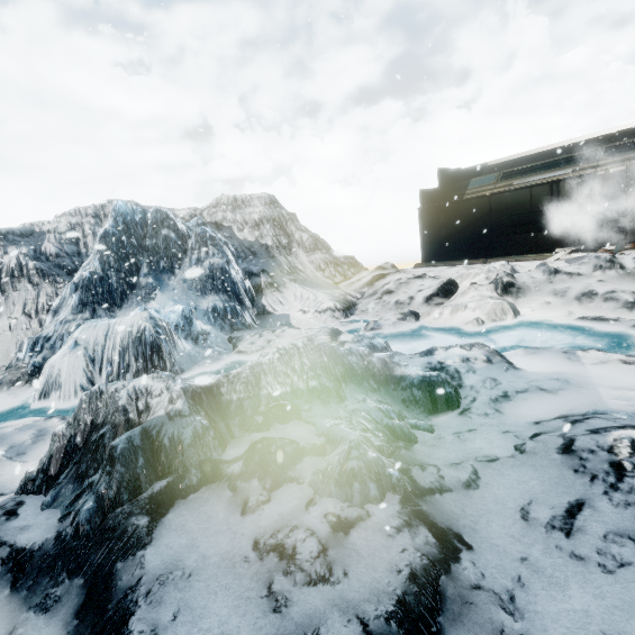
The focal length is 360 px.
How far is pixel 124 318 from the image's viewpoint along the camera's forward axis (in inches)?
345

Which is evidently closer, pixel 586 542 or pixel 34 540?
pixel 586 542

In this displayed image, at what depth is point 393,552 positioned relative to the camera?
2.36 metres

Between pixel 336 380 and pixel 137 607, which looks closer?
pixel 137 607

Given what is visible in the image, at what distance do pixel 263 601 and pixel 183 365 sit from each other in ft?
21.9

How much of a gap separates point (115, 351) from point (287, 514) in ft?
22.2

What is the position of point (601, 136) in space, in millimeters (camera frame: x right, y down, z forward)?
(11277, -7175, 13839)

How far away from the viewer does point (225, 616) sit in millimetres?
2149

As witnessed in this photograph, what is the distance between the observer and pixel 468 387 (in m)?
5.15

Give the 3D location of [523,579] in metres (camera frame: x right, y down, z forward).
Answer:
(1.29, 1.64, 2.25)

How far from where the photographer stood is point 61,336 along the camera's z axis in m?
10.1

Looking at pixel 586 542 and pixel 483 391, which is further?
pixel 483 391

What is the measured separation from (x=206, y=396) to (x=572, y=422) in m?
3.99

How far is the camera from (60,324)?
1056cm

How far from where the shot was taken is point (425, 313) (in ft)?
33.1

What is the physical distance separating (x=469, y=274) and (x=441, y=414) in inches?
314

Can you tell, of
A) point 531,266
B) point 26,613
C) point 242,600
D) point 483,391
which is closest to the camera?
point 242,600

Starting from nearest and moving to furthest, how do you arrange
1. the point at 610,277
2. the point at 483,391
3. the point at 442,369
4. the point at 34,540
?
1. the point at 34,540
2. the point at 483,391
3. the point at 442,369
4. the point at 610,277

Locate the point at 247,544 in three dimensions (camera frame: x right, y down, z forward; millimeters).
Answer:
(-487, 1596, 2569)

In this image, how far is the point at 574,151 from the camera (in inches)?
560

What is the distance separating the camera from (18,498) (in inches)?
150

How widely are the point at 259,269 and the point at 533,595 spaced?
13.2m

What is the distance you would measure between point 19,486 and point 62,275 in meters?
12.1
